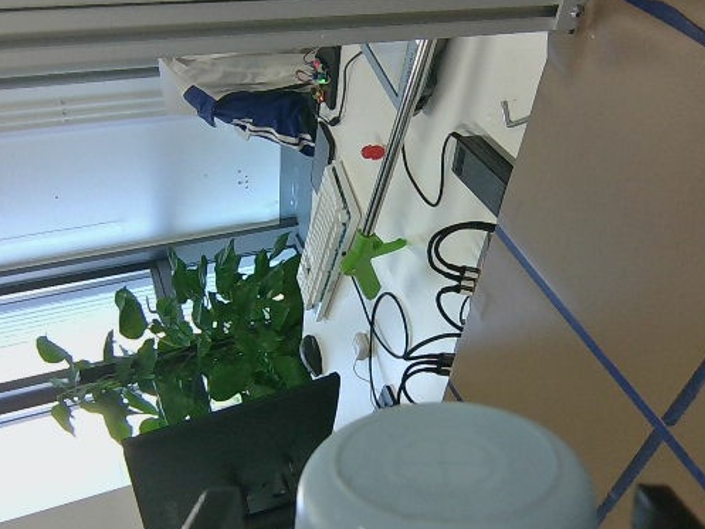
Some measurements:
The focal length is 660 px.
the spot at x=221, y=16 distance from viewpoint (cm):
37
the spot at x=500, y=307 distance to camera (cm):
65
the spot at x=214, y=455 depth value (cm):
100
camera range to the spot at x=256, y=128 (cm):
153
the spot at x=504, y=393 vs the spot at x=305, y=504 closest:
spot at x=305, y=504
